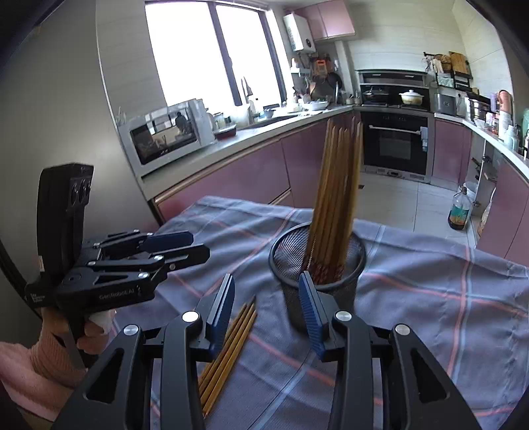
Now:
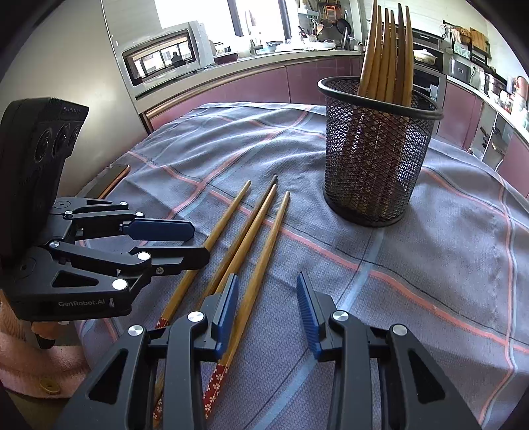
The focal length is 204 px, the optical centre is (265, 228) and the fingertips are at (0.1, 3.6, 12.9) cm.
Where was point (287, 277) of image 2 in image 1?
[254, 369]
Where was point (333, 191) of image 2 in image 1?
[291, 310]
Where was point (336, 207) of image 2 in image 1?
[293, 323]
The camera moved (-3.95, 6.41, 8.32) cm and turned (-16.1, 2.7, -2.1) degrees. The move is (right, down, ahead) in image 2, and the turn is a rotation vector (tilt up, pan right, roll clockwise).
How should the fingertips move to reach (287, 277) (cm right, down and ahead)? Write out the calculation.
In image 1: (254, 369)
Lens distortion: too large to triangulate
Depth by eye ≈ 13.2 cm
Right of the camera = (x − centre x) × depth / focal length = (287 − 265) × 13.2 / 204 = 1.4 cm
Down from the camera = (y − centre y) × depth / focal length = (277 − 228) × 13.2 / 204 = 3.2 cm
From the fingertips = (right, down, depth) − fingertips = (1.4, 3.2, 13.2) − (0.1, 3.6, 12.9) = (1.3, -0.4, 0.3) cm
Would the fingertips close on that exact spot? yes
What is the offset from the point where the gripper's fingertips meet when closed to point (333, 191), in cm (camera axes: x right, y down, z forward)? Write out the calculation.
In image 1: (291, 310)
Lens distortion: too large to triangulate
Depth by eye ≈ 15.6 cm
Right of the camera ≈ 5.5 cm
Down from the camera ≈ -3.0 cm
From the fingertips = (right, down, depth) − fingertips = (5.5, -3.0, 15.6) − (0.1, 3.6, 12.9) = (5.4, -6.6, 2.7) cm
Would the fingertips close on that exact spot? no
